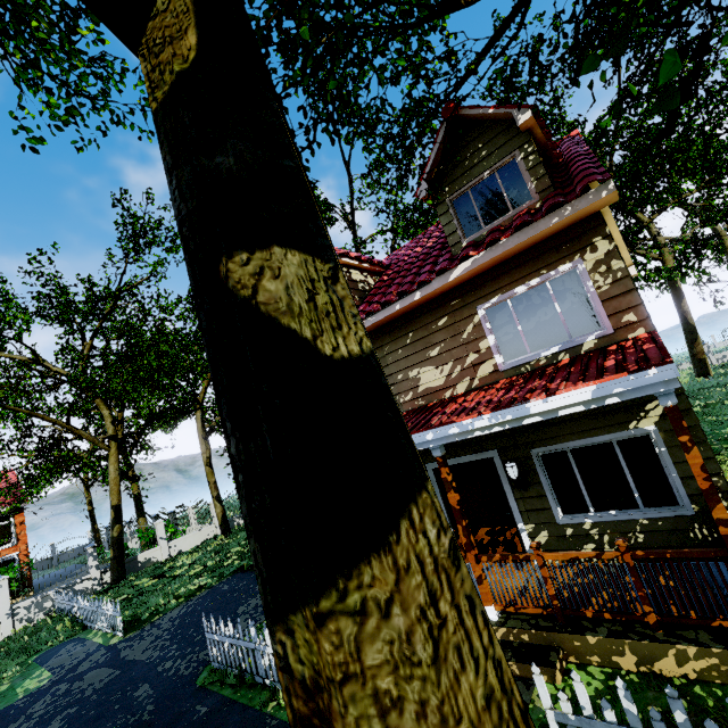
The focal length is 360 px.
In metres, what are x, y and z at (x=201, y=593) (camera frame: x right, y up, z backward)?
(-5.79, -8.19, -13.00)

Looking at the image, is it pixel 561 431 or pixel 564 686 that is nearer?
pixel 564 686

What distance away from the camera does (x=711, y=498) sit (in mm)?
4078

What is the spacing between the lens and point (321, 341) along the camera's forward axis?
1168mm

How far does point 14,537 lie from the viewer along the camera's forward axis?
26.2 m

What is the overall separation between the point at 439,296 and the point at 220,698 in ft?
29.1

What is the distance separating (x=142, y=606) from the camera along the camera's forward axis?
502 inches

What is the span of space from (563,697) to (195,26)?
222 inches

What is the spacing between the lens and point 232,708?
248 inches

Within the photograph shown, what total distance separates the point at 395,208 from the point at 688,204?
19291 millimetres

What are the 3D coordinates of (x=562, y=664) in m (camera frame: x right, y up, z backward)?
(2.64, -4.00, -4.84)

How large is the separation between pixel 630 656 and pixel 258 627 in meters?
7.90

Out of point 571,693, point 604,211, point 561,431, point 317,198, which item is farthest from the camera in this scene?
point 317,198

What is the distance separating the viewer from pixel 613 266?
6.05 m

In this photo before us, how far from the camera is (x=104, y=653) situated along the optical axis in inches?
415

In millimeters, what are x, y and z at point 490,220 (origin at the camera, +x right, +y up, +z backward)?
(2545, 2888, -7305)

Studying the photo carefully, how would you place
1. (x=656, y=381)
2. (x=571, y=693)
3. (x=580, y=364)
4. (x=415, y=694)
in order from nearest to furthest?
(x=415, y=694)
(x=656, y=381)
(x=571, y=693)
(x=580, y=364)

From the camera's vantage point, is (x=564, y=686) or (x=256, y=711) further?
(x=256, y=711)

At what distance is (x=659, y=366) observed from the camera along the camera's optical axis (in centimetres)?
416

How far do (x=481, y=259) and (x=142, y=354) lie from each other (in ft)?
66.1

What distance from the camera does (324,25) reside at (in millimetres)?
3111

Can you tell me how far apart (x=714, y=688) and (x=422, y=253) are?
29.0 ft
